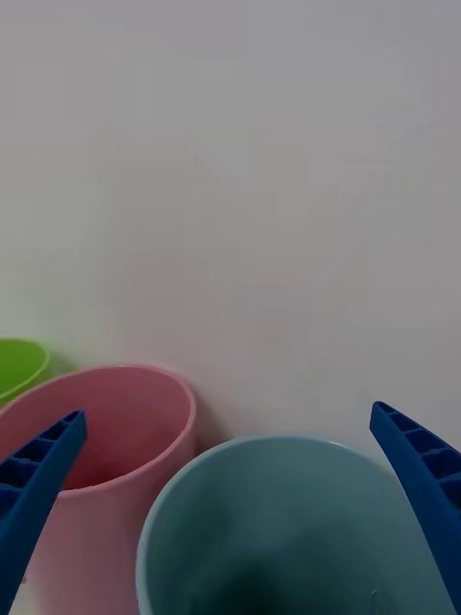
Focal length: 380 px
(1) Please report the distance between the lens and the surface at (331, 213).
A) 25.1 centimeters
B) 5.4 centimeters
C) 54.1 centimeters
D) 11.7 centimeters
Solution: A
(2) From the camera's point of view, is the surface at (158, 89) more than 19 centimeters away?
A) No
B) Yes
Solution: B
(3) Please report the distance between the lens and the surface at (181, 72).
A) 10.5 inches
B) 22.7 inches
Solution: A
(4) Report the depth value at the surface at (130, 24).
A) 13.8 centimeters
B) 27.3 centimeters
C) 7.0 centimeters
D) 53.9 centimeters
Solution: B
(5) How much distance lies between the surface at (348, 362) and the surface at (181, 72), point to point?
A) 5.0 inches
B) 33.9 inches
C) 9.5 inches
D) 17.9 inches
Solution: C
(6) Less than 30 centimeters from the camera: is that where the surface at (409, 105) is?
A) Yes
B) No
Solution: A
